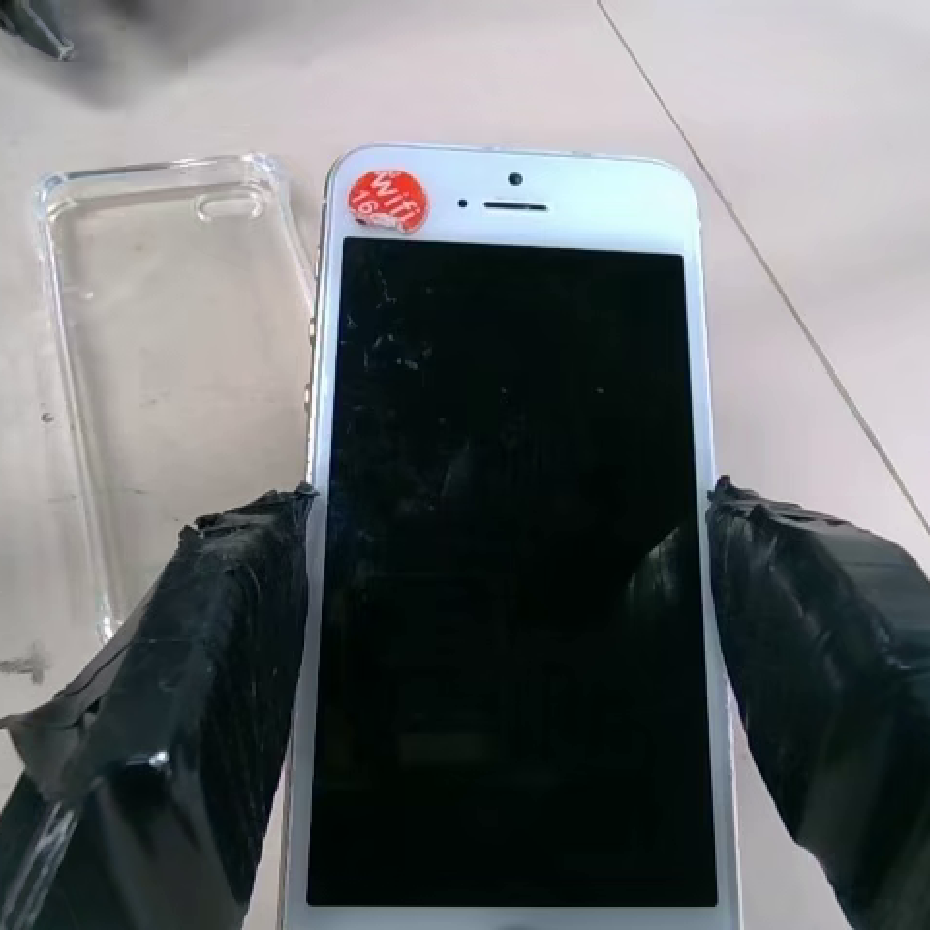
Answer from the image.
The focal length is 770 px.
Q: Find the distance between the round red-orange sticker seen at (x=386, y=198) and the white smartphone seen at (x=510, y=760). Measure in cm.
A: 8.3 centimeters
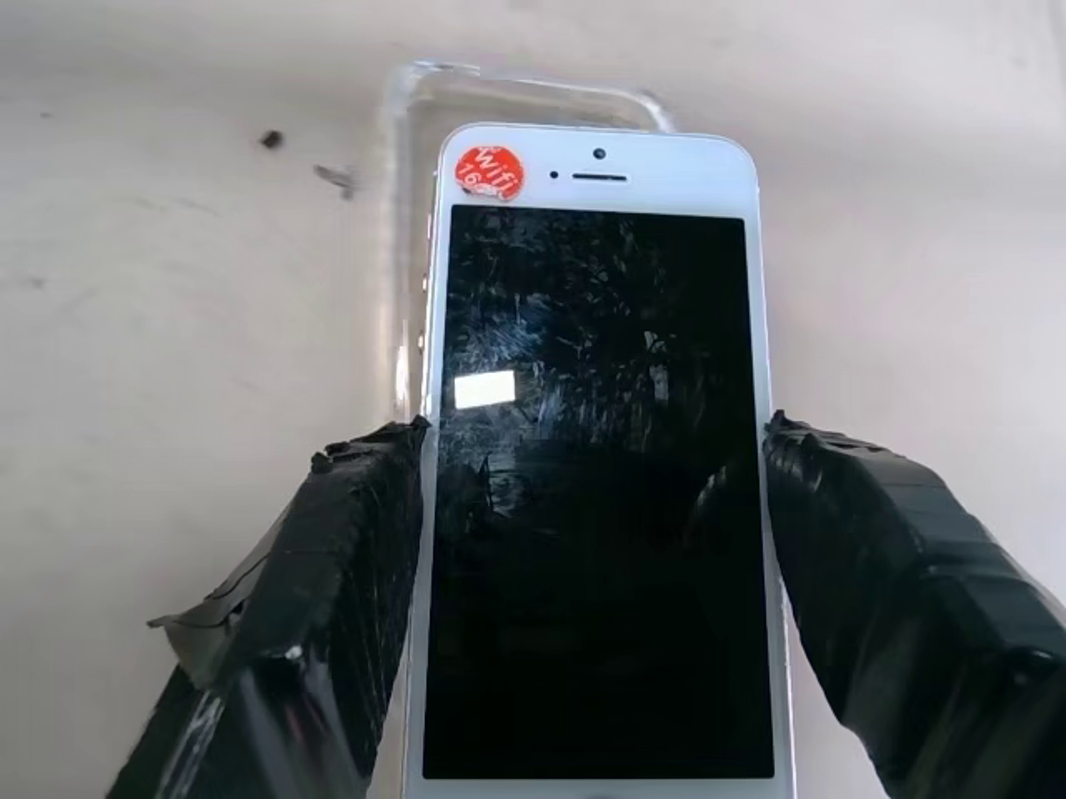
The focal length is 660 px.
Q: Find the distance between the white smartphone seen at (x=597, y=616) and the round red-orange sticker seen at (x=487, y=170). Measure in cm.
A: 7.2 centimeters
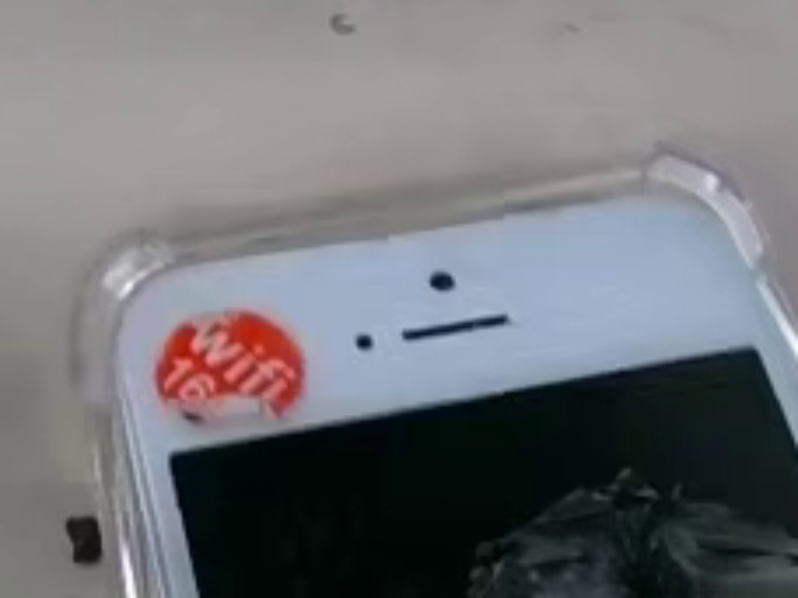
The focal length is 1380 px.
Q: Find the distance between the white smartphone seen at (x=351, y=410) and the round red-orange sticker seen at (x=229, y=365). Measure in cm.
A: 1.0 centimeters
